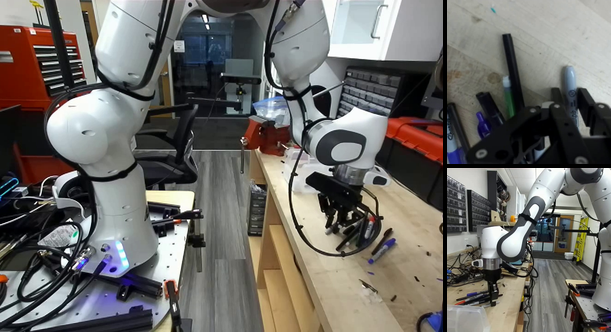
which one is more distant the black pen at (513, 66) or point (508, 126)
Answer:
black pen at (513, 66)
How much distance separates the camera from point (484, 35)? Use inches. No need to be exact. Leave out the unit.
Answer:
6
point (525, 117) vs the grey Sharpie marker at (570, 86), which is further away
Answer:
grey Sharpie marker at (570, 86)
At what distance from the camera does point (562, 25) appear? Use inches. No need to be exact. Leave out the unit.
Answer:
6
Between the grey Sharpie marker at (570, 86) and the black pen at (513, 66), what's the distance? Use inches. No need to be exact. Leave out the unit.
Answer:
2
Report the point-to-point distance between point (508, 126) and point (562, 25). Use inches. No need to be exact. Leave out the unit.
Answer:
4
